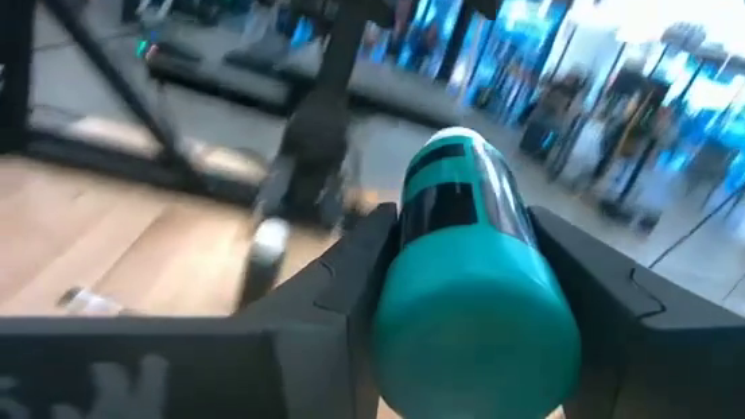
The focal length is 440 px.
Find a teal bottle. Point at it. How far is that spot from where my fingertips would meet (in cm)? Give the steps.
Where the fingertips would meet: at (470, 253), depth ≈ 10.9 cm
Teal bottle: at (477, 337), depth ≈ 6.6 cm
Forward = object depth - fingertip depth = 6.6 - 10.9 = -4.3 cm
Right of the fingertips ≈ -0.3 cm
Down from the fingertips ≈ 0.6 cm
Straight-line distance = √(forward² + right² + down²) = √((-4.3)² + (-0.3)² + 0.6²) = 4.4 cm
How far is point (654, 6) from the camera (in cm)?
420.0
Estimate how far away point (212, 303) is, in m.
0.426
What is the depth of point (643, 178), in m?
4.453
